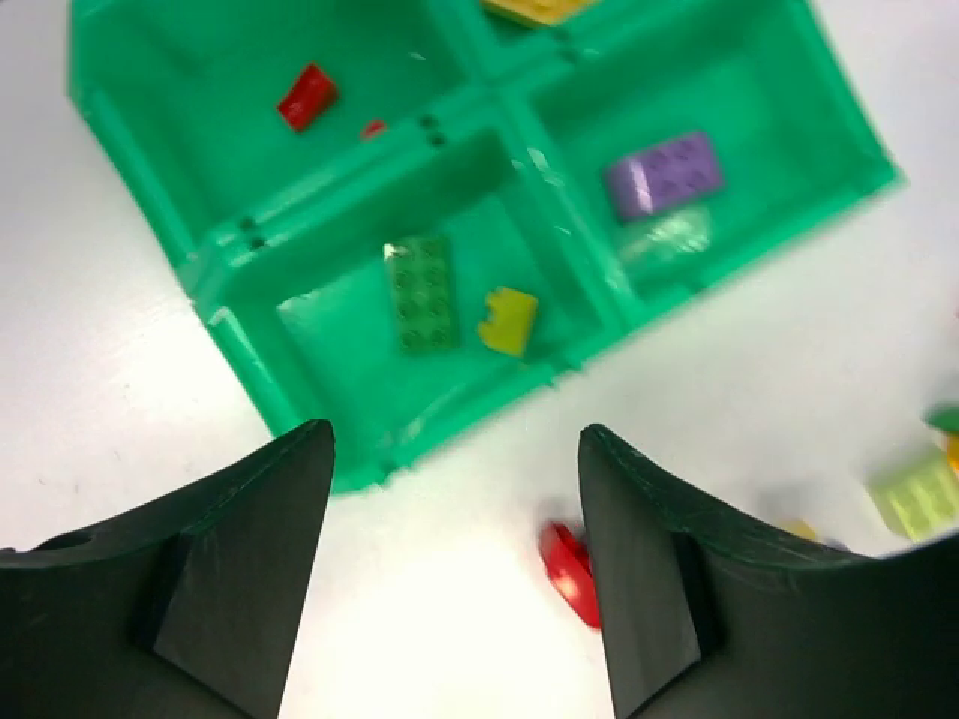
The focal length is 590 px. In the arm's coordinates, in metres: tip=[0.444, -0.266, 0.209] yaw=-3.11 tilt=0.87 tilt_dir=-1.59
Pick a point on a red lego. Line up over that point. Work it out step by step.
Red lego: at (315, 90)
Going straight down, the gripper lands at: (445, 393)
Error right in the picture ≈ -0.070 m
Error up in the picture ≈ 0.161 m
Picture right, in the arm's axes = (cos(yaw), sin(yaw)) = (cos(-3.11), sin(-3.11)) = (-1.000, -0.032)
Picture up, in the arm's axes = (-sin(yaw), cos(yaw)) = (0.032, -1.000)
Move = error right · picture right + error up · picture up = -0.070 · (-1.000, -0.032) + 0.161 · (0.032, -1.000) = (0.075, -0.159) m
Goal = tip + move = (0.444, -0.266) + (0.075, -0.159) = (0.519, -0.425) m
Distance to move = √(0.075² + (-0.159)²) = 0.176 m
Lined up to begin with (within 0.02 m)? 0.176 ≥ 0.02, so no
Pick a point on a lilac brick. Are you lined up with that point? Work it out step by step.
Lilac brick: at (678, 171)
Going straight down, the gripper lands at: (445, 393)
Error right in the picture ≈ 0.120 m
Error up in the picture ≈ 0.118 m
Picture right, in the arm's axes = (cos(yaw), sin(yaw)) = (cos(-3.11), sin(-3.11)) = (-1.000, -0.032)
Picture up, in the arm's axes = (-sin(yaw), cos(yaw)) = (0.032, -1.000)
Move = error right · picture right + error up · picture up = 0.120 · (-1.000, -0.032) + 0.118 · (0.032, -1.000) = (-0.116, -0.122) m
Goal = tip + move = (0.444, -0.266) + (-0.116, -0.122) = (0.328, -0.388) m
Distance to move = √((-0.116)² + (-0.122)²) = 0.168 m
Lined up (within 0.02 m)? 0.168 ≥ 0.02, so no
